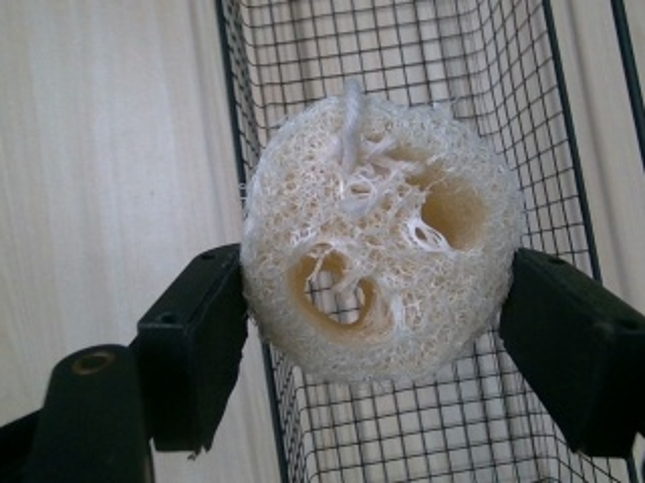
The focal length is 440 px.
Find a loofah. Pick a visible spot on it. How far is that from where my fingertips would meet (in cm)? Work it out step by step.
Where the fingertips would meet: pixel (366, 275), depth ≈ 11.2 cm
Loofah: pixel (383, 206), depth ≈ 8.5 cm
Ahead = object depth − fingertip depth = 8.5 − 11.2 = -2.7 cm
Right of the fingertips ≈ 0.1 cm
Down from the fingertips ≈ -1.5 cm
Total distance = √(ahead² + right² + down²) = √((-2.7)² + 0.1² + (-1.5)²) = 3.1 cm
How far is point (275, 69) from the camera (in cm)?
27.1
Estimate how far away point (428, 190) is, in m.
0.09
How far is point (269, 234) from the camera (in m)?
0.09
